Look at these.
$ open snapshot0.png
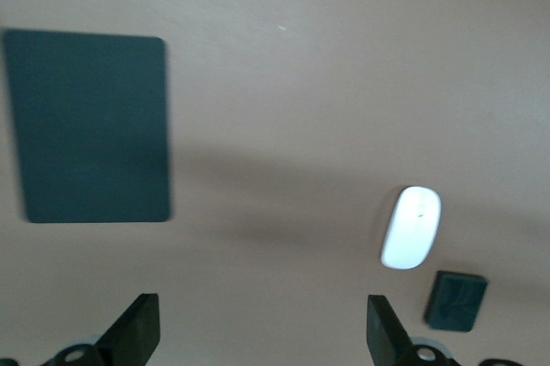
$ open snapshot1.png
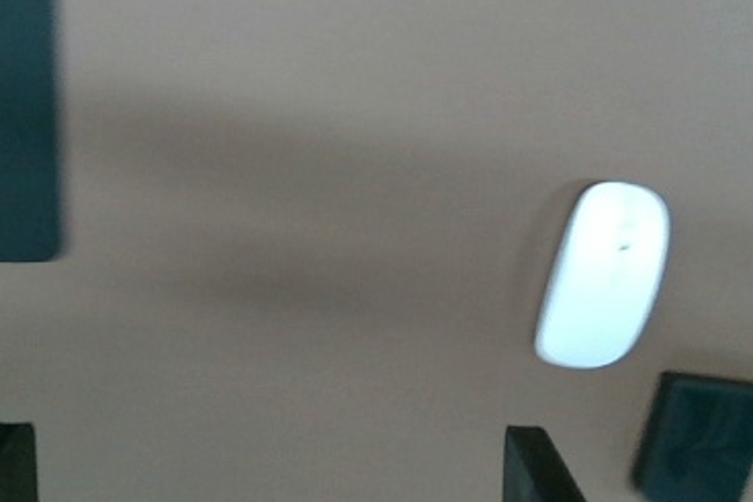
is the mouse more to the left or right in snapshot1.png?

right

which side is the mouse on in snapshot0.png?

right

